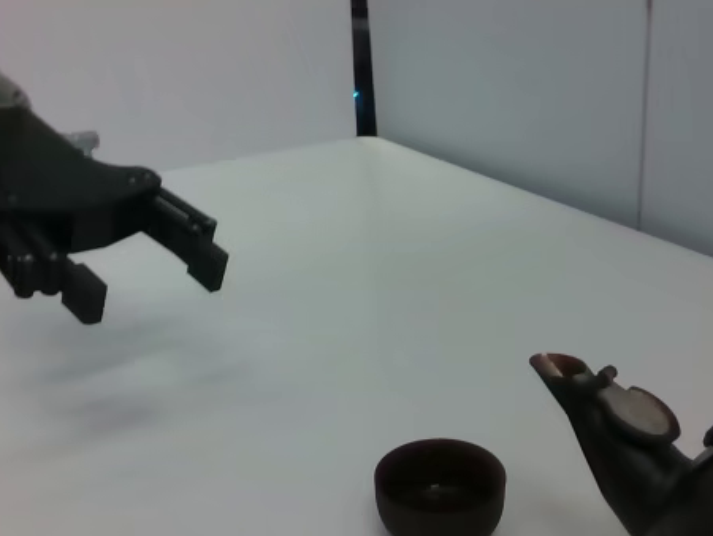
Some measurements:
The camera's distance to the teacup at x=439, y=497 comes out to 39.4 centimeters.
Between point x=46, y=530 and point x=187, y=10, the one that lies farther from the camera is point x=187, y=10.
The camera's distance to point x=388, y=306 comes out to 60.4 centimeters.
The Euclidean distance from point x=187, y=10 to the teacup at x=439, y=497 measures 63.0 centimeters.
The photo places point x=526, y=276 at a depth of 64.1 centimeters.
